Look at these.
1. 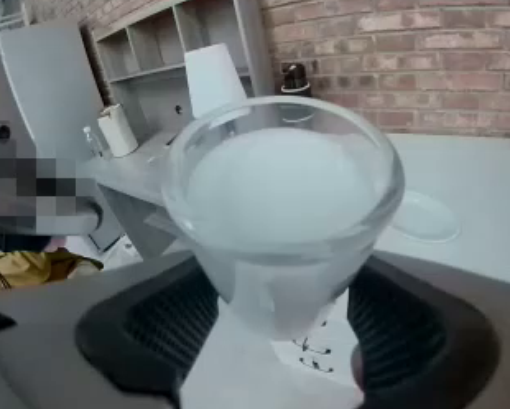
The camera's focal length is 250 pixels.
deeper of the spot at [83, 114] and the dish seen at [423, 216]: spot at [83, 114]
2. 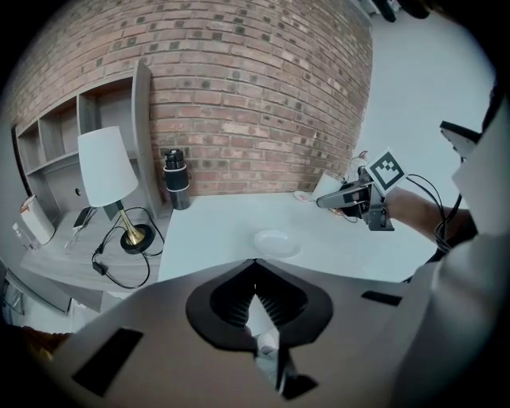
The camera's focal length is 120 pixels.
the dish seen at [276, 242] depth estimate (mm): 428
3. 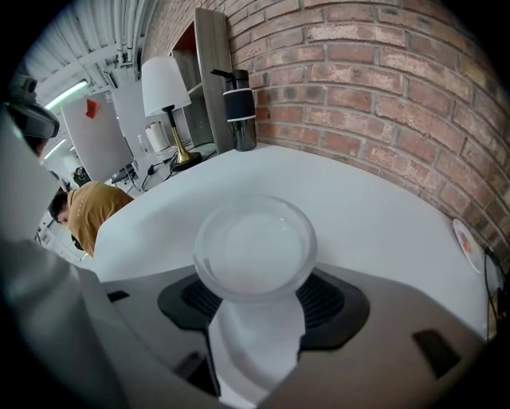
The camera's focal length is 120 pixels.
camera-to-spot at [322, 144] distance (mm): 308
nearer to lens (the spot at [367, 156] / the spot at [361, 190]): spot at [361, 190]
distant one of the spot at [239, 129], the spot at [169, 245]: spot at [239, 129]
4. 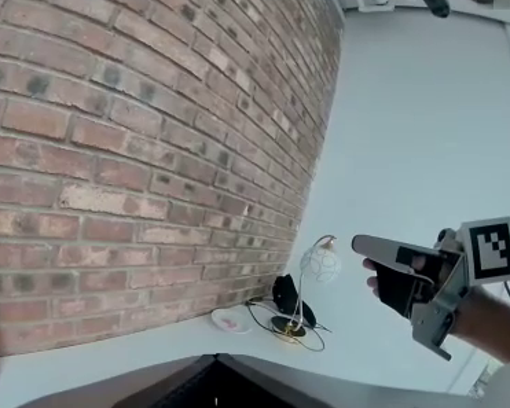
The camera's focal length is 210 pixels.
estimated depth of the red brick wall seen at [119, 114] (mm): 345
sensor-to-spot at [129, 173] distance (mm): 380
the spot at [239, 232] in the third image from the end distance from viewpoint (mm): 450
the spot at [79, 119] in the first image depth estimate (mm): 1274
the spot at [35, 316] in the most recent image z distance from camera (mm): 220
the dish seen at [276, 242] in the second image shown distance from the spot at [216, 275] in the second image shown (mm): 382
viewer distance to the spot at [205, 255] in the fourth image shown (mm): 609
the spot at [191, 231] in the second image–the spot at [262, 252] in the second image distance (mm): 270
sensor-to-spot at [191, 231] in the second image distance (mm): 411
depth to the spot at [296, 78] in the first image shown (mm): 638
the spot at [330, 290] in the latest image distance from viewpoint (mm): 1032
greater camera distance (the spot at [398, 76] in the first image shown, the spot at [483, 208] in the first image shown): spot at [398, 76] in the first image shown
